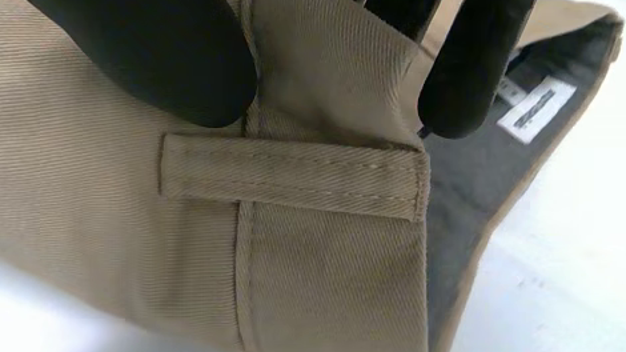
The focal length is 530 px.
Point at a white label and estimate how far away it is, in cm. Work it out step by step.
Location: (540, 107)
Edge pixels: (526, 96), (550, 119)
Apparent size = √((550 - 526)² + (119 - 96)²) = 33 px
Real size ≈ 1.6 cm
Distance = focal length · real size / apparent size = 530 · 1.6 / 33 = 25.7 cm
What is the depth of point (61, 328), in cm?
14.0
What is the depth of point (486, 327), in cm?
16.8
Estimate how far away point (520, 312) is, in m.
0.175
